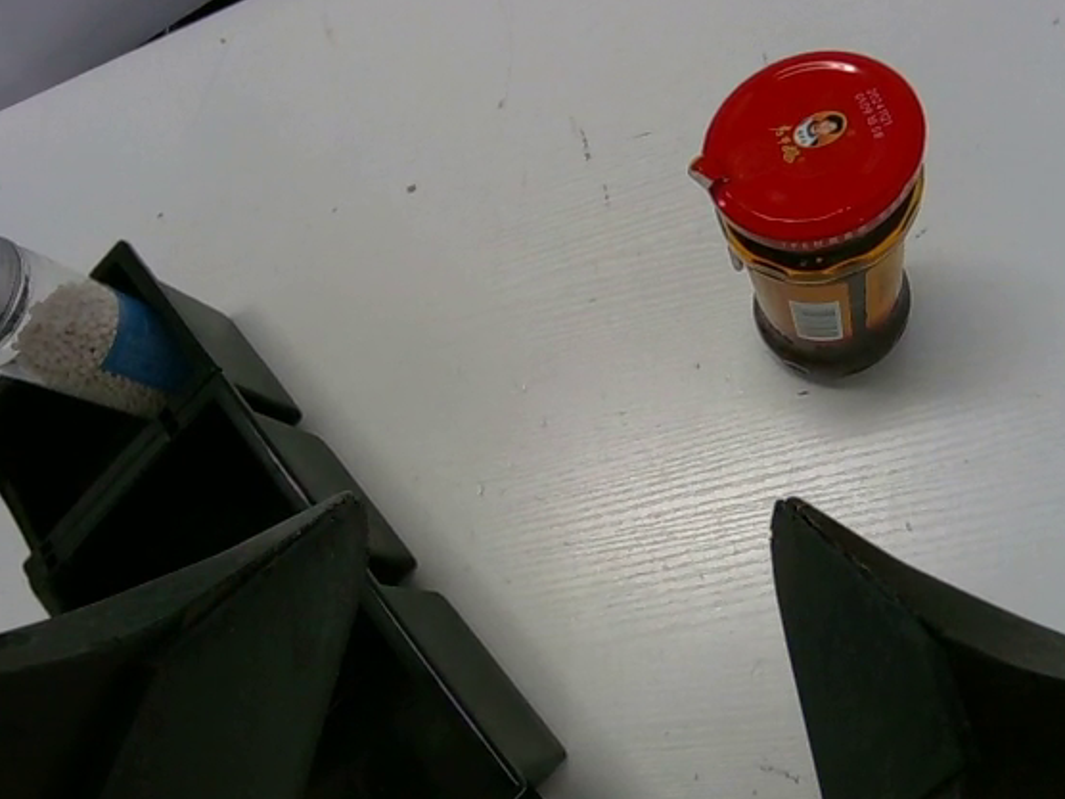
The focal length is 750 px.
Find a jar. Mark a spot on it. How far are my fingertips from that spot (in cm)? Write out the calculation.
Where the fingertips would meet: at (568, 514), depth ~ 14.9 cm
Jar: at (811, 161), depth ~ 22.3 cm
Forward = object depth - fingertip depth = 22.3 - 14.9 = 7.4 cm
Right of the fingertips ~ 6.9 cm
Down from the fingertips ~ -9.7 cm
Total distance = sqrt(forward**2 + right**2 + down**2) = sqrt(7.4**2 + 6.9**2 + (-9.7)**2) = 14.0 cm
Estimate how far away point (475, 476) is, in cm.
38.6
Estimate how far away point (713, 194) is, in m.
0.23
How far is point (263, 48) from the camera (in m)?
0.53
